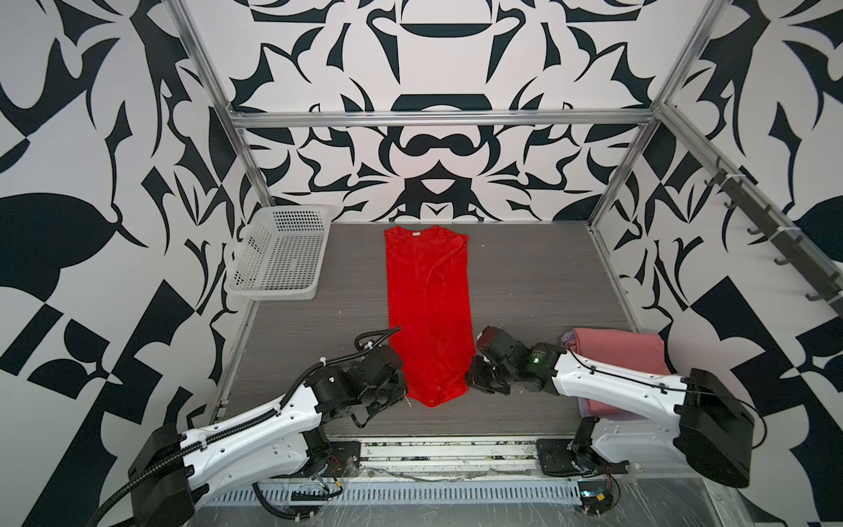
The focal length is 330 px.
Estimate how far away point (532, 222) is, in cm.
127.0
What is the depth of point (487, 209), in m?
1.25
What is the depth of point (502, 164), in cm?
109.7
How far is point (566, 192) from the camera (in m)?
1.19
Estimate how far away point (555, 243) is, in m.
1.22
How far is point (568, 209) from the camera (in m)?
1.24
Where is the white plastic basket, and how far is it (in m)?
(280, 253), 1.143 m
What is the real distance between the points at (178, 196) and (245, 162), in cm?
31.2
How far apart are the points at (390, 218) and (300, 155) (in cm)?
37.7
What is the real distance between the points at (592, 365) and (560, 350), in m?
0.06
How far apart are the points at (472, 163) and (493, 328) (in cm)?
62.8
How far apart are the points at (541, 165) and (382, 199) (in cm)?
55.4
